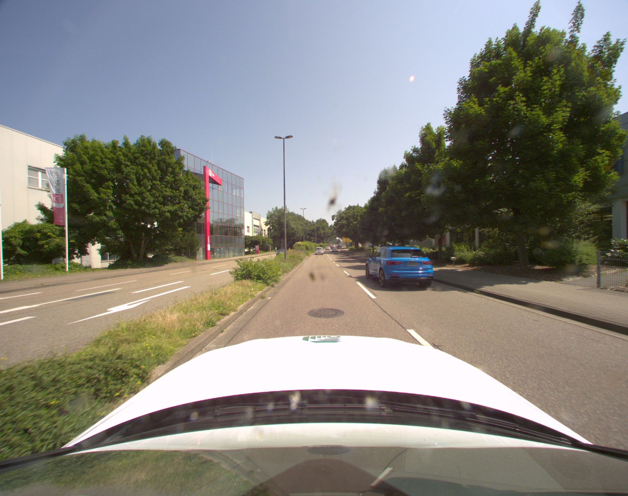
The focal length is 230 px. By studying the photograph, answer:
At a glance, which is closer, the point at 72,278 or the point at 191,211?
the point at 72,278

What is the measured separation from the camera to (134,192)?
19.3 metres

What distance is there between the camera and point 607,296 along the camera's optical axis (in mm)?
5984

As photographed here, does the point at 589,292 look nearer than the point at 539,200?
Yes

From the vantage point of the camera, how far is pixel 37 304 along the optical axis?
24.6 ft

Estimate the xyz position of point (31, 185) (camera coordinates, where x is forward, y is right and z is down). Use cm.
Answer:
(2272, -2777, -584)

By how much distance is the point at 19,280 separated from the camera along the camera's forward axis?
13382mm

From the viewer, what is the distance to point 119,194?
65.9 feet

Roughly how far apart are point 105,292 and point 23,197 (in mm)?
23798

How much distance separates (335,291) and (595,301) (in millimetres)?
6618

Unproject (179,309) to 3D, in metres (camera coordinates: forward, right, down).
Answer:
(4.73, -2.80, 1.24)

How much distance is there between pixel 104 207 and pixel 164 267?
705cm

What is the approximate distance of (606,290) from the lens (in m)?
6.64

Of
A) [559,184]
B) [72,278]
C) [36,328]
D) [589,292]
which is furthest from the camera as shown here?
[72,278]

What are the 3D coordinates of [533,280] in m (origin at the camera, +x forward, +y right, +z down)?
(8.92, 8.16, 1.26)

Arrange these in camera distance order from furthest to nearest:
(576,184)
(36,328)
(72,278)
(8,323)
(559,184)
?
(72,278) > (576,184) > (559,184) > (8,323) > (36,328)

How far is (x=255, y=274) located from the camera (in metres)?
8.94

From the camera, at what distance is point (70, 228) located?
60.1 ft

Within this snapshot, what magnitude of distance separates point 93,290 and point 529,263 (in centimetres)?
2103

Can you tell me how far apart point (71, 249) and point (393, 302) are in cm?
2476

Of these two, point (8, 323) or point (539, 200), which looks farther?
point (539, 200)

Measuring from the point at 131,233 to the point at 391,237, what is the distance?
26.5m

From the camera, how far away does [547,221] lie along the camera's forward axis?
11.1 meters
